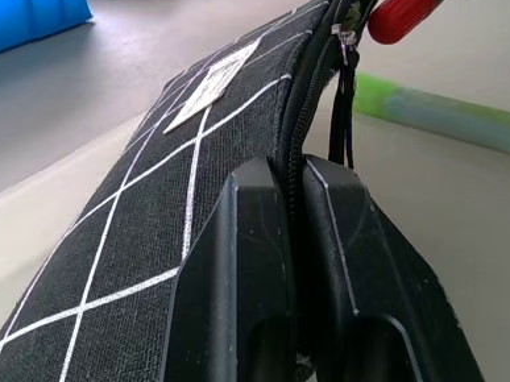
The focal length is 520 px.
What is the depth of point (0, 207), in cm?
23.5
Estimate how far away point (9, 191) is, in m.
0.25
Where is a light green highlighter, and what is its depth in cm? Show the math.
Location: (471, 123)
Edges: (440, 133), (449, 99)
Size in pixels = sqrt((449 - 440)^2 + (133 - 99)^2) = 35 px
Physical size: about 1.9 cm
Distance from the camera = focal length * physical size / size in pixels = 520 * 1.9 / 35 = 28.2 cm
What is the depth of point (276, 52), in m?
0.16
